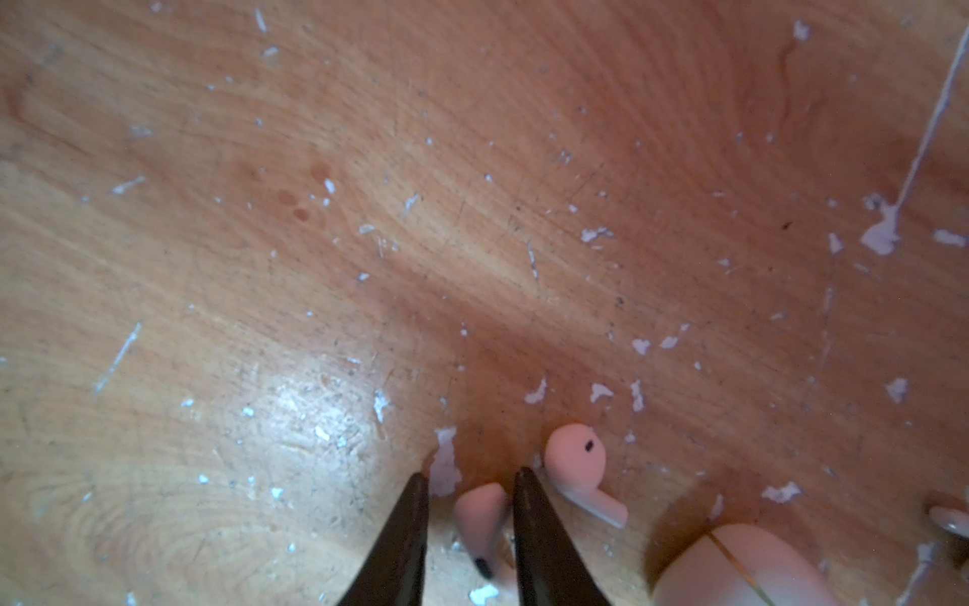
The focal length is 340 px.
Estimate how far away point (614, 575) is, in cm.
10.3
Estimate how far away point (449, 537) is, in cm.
10.0
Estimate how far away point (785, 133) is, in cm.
9.5
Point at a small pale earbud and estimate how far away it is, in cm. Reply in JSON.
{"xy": [482, 508], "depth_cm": 9.5}
